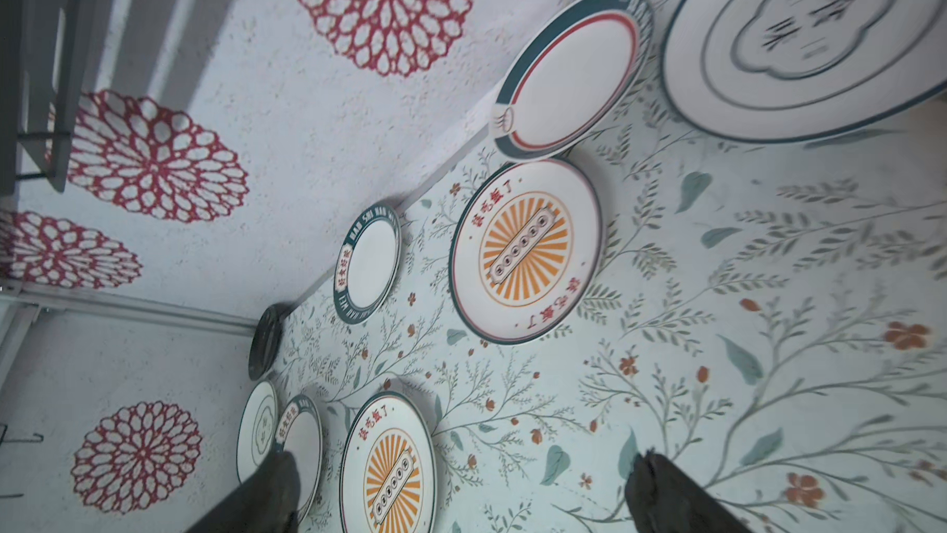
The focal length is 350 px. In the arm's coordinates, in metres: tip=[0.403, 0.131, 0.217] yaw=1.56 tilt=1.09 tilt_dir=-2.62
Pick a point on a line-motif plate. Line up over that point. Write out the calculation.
Line-motif plate: pixel (525, 247)
Spot straight below the gripper: (681, 449)
Offset right in the image ≈ -0.103 m
Offset up in the image ≈ 0.171 m
Image right, in the arm's axes = (cos(yaw), sin(yaw)) = (cos(1.56), sin(1.56)) = (0.011, 1.000)
Image up, in the arm's axes = (-sin(yaw), cos(yaw)) = (-1.000, 0.011)
Move = offset right × image right + offset up × image up = -0.103 × (0.011, 1.000) + 0.171 × (-1.000, 0.011) = (-0.172, -0.101) m
New position = tip + move = (0.403, 0.131) + (-0.172, -0.101) = (0.231, 0.030) m
Distance to move = √((-0.172)² + (-0.101)²) = 0.199 m
Already lined up (within 0.02 m)? 0.199 ≥ 0.02, so no
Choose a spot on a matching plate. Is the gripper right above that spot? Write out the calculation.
Matching plate: pixel (577, 67)
Spot straight below the gripper: (681, 449)
Offset right in the image ≈ -0.022 m
Offset up in the image ≈ 0.338 m
Image right, in the arm's axes = (cos(yaw), sin(yaw)) = (cos(1.56), sin(1.56)) = (0.011, 1.000)
Image up, in the arm's axes = (-sin(yaw), cos(yaw)) = (-1.000, 0.011)
Move = offset right × image right + offset up × image up = -0.022 × (0.011, 1.000) + 0.338 × (-1.000, 0.011) = (-0.338, -0.018) m
New position = tip + move = (0.403, 0.131) + (-0.338, -0.018) = (0.065, 0.113) m
Distance to move = √((-0.338)² + (-0.018)²) = 0.338 m
Lined up (within 0.02 m)? 0.338 ≥ 0.02, so no
